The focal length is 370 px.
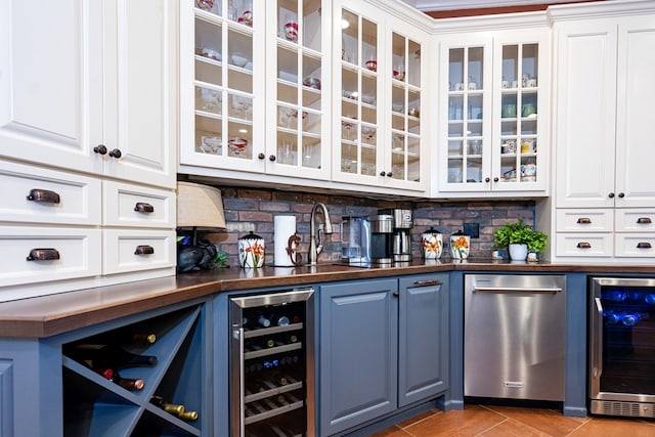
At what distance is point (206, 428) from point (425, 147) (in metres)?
2.13

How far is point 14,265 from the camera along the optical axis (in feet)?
2.98

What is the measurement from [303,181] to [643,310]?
2143 millimetres

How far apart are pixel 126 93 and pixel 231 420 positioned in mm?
1281

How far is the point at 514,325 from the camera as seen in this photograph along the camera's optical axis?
2.24 metres

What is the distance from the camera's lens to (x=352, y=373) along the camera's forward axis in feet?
6.07

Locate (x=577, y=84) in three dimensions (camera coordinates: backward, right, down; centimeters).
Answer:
(-240, 164, -88)

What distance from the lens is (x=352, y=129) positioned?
226 cm

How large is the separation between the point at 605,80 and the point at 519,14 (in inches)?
27.8

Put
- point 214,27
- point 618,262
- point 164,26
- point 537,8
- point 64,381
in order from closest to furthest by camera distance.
point 64,381, point 164,26, point 214,27, point 618,262, point 537,8

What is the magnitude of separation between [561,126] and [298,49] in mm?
1779

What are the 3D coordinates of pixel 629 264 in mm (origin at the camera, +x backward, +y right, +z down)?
(-2238, 1843, 281)

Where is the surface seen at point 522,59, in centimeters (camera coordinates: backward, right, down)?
(-257, 137, -111)

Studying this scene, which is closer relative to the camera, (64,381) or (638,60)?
(64,381)

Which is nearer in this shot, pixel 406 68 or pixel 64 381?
pixel 64 381

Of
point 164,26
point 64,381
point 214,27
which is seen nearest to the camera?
point 64,381

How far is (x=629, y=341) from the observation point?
220cm

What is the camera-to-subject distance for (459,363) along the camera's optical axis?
2312 mm

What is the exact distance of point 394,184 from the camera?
96.4 inches

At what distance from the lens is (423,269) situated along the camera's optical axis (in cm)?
213

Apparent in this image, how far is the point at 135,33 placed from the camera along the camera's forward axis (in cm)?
128

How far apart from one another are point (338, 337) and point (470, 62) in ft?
7.00

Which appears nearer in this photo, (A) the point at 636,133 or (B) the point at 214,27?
(B) the point at 214,27
